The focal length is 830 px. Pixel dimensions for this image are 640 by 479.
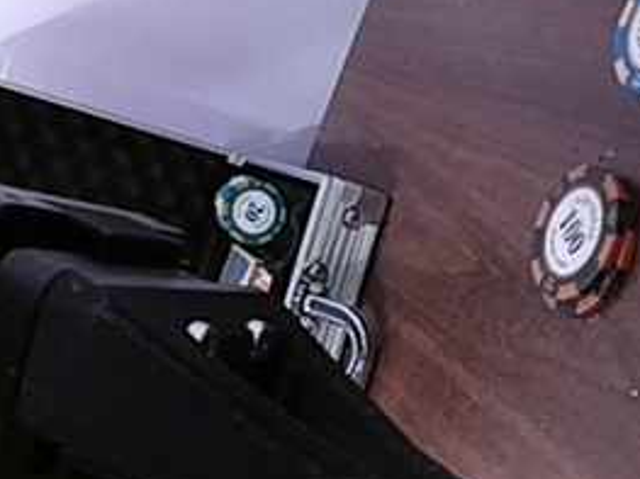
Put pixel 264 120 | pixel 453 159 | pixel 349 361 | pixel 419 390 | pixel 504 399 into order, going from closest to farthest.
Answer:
pixel 504 399
pixel 419 390
pixel 453 159
pixel 349 361
pixel 264 120

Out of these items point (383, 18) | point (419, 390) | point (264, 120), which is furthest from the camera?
point (264, 120)

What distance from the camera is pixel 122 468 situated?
99 millimetres

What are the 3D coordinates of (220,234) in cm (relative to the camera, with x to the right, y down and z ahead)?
(-6.7, -0.3, 55.5)

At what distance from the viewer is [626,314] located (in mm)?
203

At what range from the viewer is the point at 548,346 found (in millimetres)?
232

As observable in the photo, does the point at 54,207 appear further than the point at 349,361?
No

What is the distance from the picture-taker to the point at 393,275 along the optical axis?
349mm

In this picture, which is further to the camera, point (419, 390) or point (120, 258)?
point (419, 390)

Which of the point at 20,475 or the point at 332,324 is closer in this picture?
the point at 20,475

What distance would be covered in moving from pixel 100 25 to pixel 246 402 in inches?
18.78

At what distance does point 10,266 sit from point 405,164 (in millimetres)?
282

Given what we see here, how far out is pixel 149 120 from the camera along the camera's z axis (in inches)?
21.79

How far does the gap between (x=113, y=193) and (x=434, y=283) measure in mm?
288

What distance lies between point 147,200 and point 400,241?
0.24 metres

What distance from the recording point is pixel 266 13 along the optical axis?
0.55 meters

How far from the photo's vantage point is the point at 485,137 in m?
0.30

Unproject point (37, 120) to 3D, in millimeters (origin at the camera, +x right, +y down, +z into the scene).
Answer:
(-183, -74, 508)

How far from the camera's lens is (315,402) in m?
0.14

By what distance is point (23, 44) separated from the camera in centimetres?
52.1

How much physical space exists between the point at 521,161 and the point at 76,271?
19.9 centimetres

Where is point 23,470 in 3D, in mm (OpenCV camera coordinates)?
(-43, 32, 109)

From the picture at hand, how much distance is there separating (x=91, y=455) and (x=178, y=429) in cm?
1.3
